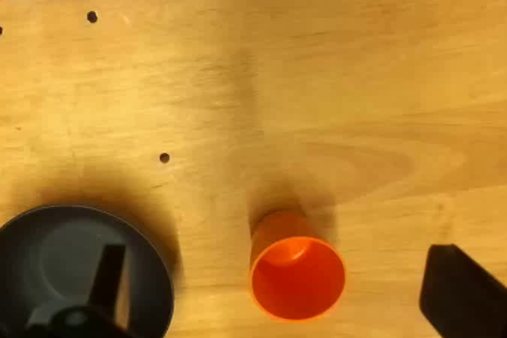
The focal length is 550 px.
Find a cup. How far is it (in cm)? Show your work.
Location: (296, 261)
Edges: (254, 230), (326, 310)
Apparent span = sqrt((326 - 254)^2 + (310 - 230)^2) = 108 px
Real span: about 9.2 cm
Depth = focal length * real span / apparent span = 550 * 9.2 / 108 = 46.9 cm
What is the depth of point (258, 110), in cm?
47.9
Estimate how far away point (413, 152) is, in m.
0.487
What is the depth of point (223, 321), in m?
0.554
